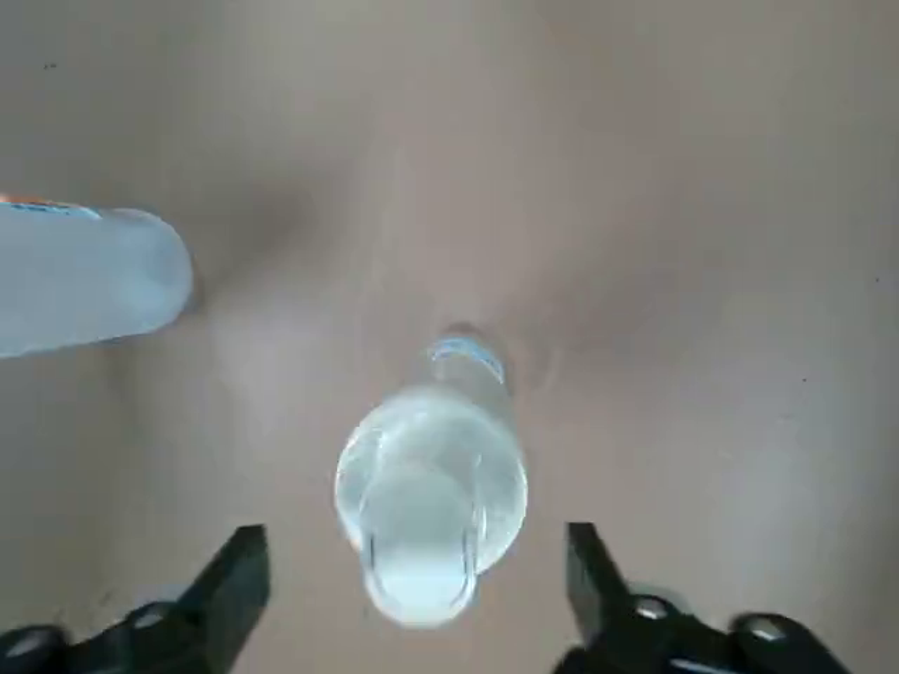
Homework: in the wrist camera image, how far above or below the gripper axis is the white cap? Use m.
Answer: Down by 0.006 meters.
